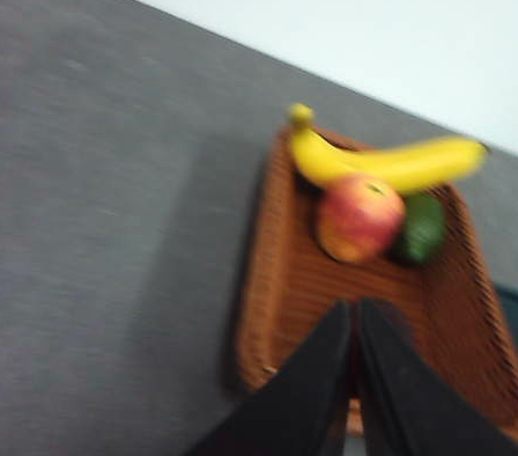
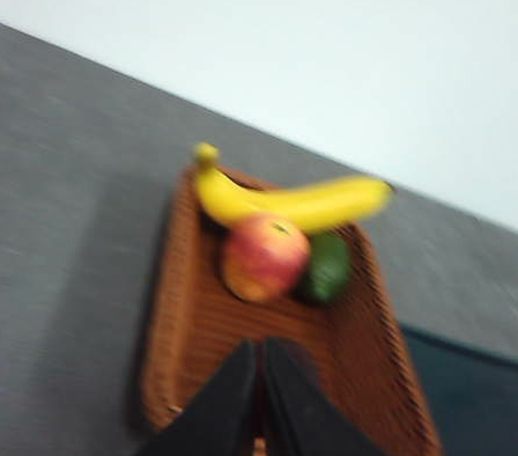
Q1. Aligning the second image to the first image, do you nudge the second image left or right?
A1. right

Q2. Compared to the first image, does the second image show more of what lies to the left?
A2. no

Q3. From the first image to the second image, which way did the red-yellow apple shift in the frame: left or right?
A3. left

